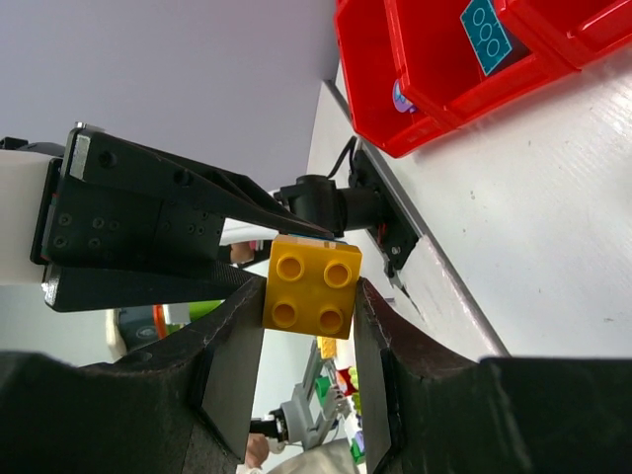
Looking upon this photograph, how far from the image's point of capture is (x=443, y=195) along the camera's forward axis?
0.439 meters

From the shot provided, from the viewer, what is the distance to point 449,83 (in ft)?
1.137

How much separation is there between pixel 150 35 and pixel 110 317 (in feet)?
7.541

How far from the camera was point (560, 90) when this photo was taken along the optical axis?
0.289m

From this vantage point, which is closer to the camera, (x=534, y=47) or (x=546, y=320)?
(x=534, y=47)

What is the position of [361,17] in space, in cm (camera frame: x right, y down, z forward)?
(4.4, -24.9, 44.0)

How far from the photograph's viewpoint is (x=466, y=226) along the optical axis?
41.0 cm

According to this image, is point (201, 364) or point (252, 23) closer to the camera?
point (201, 364)

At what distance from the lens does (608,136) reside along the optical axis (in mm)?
260

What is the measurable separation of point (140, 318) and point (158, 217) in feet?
8.448

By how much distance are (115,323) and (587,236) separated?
8.813ft

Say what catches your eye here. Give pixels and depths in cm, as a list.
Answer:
- yellow lego (311,286): 13.5 cm

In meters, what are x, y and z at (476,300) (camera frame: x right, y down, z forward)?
(0.162, 0.070, 0.410)

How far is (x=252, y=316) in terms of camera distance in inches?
4.58

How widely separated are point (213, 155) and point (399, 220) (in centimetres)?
44.1

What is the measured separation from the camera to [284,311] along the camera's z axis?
13.9 centimetres

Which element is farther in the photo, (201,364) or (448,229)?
(448,229)

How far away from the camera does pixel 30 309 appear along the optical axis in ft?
8.375
